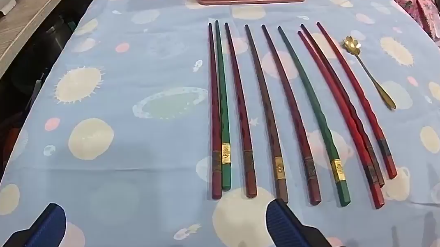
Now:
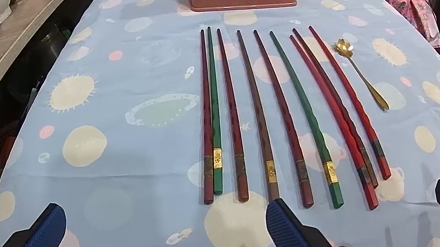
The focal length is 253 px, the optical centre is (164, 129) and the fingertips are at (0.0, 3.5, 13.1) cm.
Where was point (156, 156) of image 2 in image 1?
[163, 149]
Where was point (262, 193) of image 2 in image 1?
[270, 190]
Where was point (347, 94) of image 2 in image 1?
[355, 92]
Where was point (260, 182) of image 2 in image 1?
[268, 178]
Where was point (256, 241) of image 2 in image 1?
[257, 238]
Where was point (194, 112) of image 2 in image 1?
[203, 106]
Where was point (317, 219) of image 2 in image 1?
[323, 217]
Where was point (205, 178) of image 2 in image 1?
[213, 173]
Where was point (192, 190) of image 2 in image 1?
[200, 185]
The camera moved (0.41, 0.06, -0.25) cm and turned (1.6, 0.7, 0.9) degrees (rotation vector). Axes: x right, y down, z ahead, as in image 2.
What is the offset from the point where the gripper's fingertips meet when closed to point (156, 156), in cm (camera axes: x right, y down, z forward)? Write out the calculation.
Match in image 1: (163, 149)
Lens distortion: small
Without the rotation = (163, 149) rotated by (-1.6, -0.7, -0.9) degrees = (160, 156)
Disparity in x = 160 - 156 = 4 px, too small to triangulate
Depth by eye ≈ 22.3 cm
Right of the camera = (x - centre x) × depth / focal length = (156 - 164) × 22.3 / 253 = -0.7 cm
Down from the camera = (y - centre y) × depth / focal length = (156 - 129) × 22.3 / 253 = 2.4 cm
From the fingertips = (right, down, depth) - fingertips = (-0.7, 2.4, 22.3) - (0.0, 3.5, 13.1) = (-0.7, -1.1, 9.2) cm
Between the fingers? no
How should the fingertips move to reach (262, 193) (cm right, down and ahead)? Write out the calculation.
Match in image 1: (270, 190)
Lens distortion: too large to triangulate
Depth by eye ≈ 18.3 cm
Right of the camera ≈ 7.7 cm
Down from the camera ≈ 5.0 cm
From the fingertips = (right, down, depth) - fingertips = (7.7, 5.0, 18.3) - (0.0, 3.5, 13.1) = (7.7, 1.5, 5.2) cm
Between the fingers? no
